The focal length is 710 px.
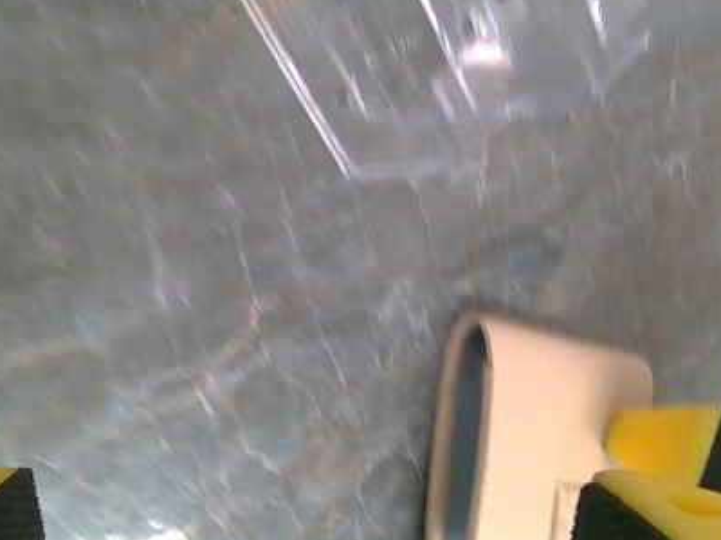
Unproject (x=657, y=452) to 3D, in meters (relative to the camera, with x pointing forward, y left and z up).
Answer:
(0.228, -0.091, -0.056)

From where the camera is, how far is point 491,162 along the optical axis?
217 millimetres

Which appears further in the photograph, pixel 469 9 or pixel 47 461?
pixel 469 9

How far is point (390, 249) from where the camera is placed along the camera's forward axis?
19.2 cm

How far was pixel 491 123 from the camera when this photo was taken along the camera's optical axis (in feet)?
0.71

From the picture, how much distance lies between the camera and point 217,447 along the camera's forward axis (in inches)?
6.33

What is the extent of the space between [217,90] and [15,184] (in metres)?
0.05

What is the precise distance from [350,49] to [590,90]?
0.368 ft

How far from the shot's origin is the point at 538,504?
226 mm

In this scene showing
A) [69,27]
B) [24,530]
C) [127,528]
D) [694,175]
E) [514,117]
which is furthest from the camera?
[694,175]

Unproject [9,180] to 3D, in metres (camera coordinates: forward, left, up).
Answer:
(0.123, 0.064, 0.016)

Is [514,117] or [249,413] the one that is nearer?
[249,413]

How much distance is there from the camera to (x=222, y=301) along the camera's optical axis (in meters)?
0.16

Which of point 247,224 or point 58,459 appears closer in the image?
point 58,459

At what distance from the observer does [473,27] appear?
20.5 cm

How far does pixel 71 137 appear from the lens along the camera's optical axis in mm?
130

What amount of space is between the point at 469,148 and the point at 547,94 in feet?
0.14

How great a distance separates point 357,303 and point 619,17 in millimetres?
155

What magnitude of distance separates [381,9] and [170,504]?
0.13m

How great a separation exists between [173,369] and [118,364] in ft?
0.04

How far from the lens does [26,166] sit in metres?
0.12

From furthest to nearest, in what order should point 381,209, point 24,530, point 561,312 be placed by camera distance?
point 561,312
point 381,209
point 24,530

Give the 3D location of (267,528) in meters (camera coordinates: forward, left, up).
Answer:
(0.174, 0.023, -0.063)
